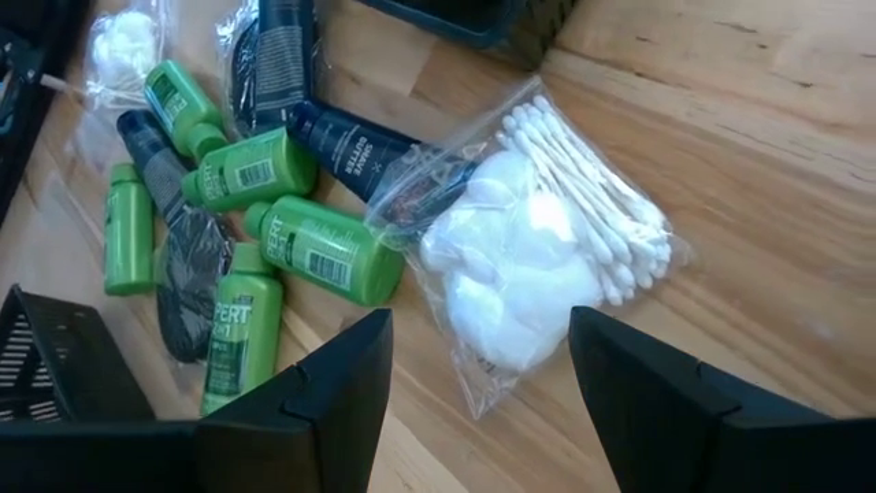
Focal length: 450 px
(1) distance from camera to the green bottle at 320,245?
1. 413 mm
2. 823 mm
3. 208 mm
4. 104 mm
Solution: 3
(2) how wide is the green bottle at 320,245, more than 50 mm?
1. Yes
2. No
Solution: 2
